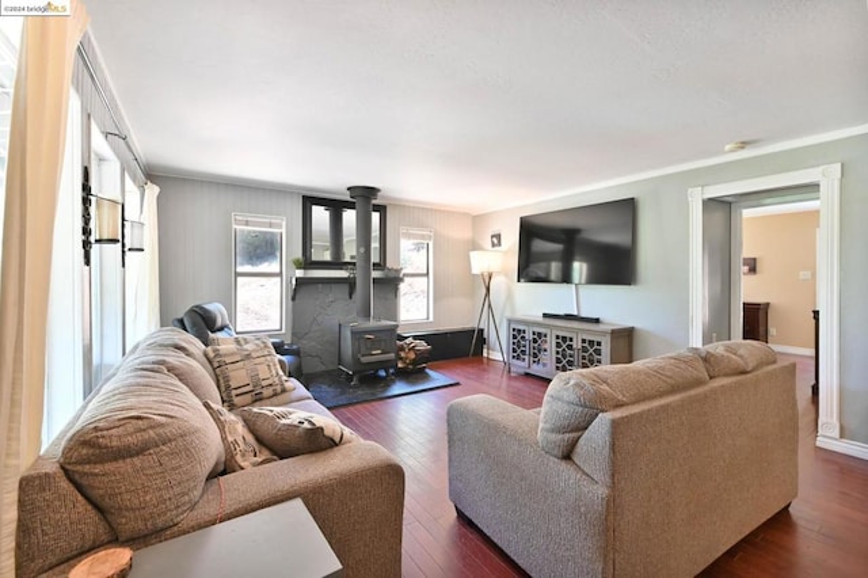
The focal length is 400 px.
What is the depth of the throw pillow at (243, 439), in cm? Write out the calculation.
Edges: (208, 400), (232, 472)
True size ~ 27.9 cm
Apparent size = sqrt((232 - 208)**2 + (472 - 400)**2) = 76 px
Depth = focal length * true size / apparent size = 400 * 27.9 / 76 = 146.8 cm
